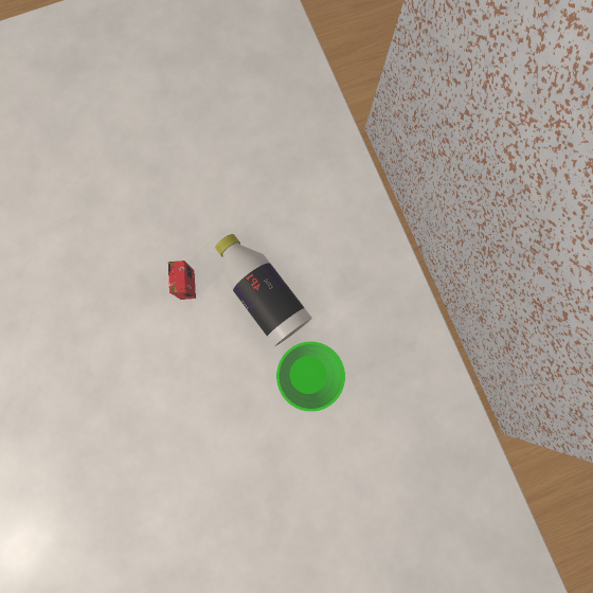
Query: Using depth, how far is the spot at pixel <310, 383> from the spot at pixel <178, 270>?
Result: 0.216 m
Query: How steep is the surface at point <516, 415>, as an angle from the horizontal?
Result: 90 deg
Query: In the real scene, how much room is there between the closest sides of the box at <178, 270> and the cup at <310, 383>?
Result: 0.141 m
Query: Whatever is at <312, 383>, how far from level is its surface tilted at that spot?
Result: 0 deg
